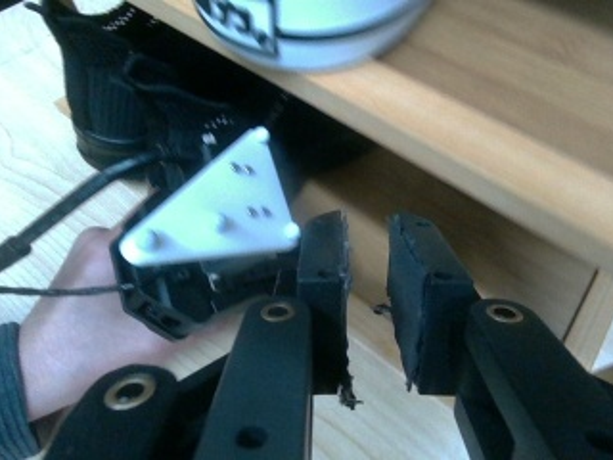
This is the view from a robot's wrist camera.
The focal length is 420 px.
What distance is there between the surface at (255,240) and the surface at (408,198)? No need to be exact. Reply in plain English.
From the surface at (255,240) to the surface at (408,198) it is 20 cm.

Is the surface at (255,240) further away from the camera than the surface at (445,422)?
no

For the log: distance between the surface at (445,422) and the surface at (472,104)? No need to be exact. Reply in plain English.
The actual distance between the surface at (445,422) and the surface at (472,104) is close to 20 cm.

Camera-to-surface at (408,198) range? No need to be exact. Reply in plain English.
The surface at (408,198) is at a depth of 33 cm.

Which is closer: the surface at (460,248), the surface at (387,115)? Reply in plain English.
Between the surface at (460,248) and the surface at (387,115), the one closer to the camera is the surface at (387,115).

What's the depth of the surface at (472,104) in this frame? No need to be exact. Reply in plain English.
The surface at (472,104) appears at a camera distance of 12 cm.

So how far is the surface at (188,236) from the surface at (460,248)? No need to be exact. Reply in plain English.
The real-world distance between the surface at (188,236) and the surface at (460,248) is approximately 22 cm.

